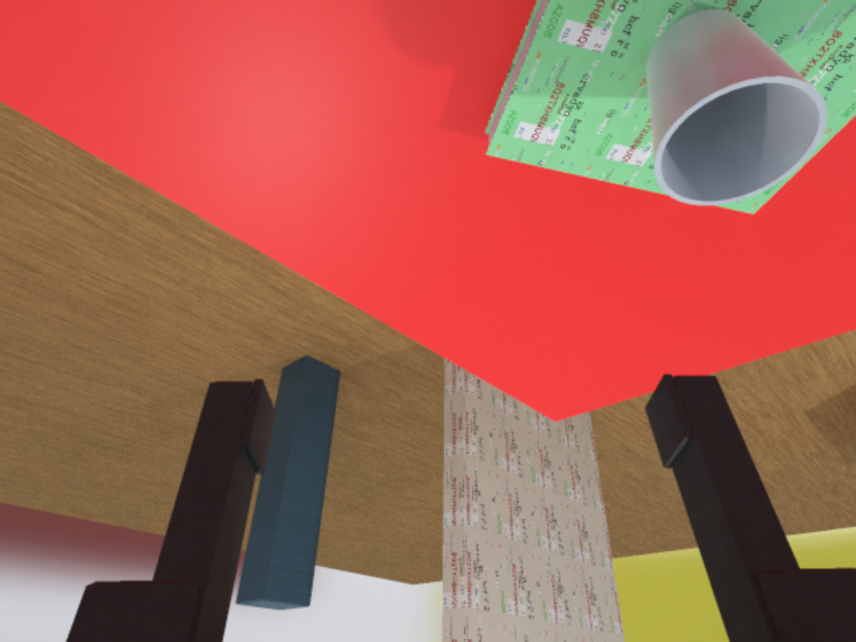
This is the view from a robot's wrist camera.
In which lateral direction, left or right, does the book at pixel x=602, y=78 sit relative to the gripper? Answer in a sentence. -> Relative to the end effector, the book at pixel x=602, y=78 falls on the right.
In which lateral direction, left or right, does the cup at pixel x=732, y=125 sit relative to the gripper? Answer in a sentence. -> Relative to the end effector, the cup at pixel x=732, y=125 falls on the right.
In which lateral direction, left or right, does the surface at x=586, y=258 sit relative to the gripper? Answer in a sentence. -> Relative to the end effector, the surface at x=586, y=258 falls on the right.
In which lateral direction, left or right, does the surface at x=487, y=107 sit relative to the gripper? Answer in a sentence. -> Relative to the end effector, the surface at x=487, y=107 falls on the right.
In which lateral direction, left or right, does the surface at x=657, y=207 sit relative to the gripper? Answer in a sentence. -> Relative to the end effector, the surface at x=657, y=207 falls on the right.
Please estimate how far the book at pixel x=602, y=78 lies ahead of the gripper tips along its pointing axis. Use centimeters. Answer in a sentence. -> The axial distance from the jaws to the book at pixel x=602, y=78 is 23.9 centimeters.
